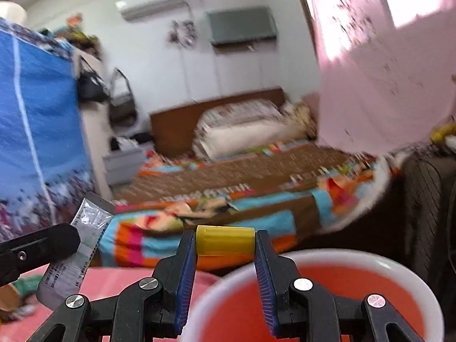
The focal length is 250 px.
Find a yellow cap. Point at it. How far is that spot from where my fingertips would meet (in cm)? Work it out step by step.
Where the fingertips would meet: at (223, 241), depth ≈ 12.9 cm
Yellow cap: at (211, 239), depth ≈ 11.2 cm
Forward = object depth - fingertip depth = 11.2 - 12.9 = -1.7 cm
Right of the fingertips ≈ -0.6 cm
Down from the fingertips ≈ -0.6 cm
Distance = √(forward² + right² + down²) = √((-1.7)² + (-0.6)² + (-0.6)²) = 1.9 cm
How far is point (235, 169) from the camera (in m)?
1.479
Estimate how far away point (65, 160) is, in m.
1.403
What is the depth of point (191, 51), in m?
2.426
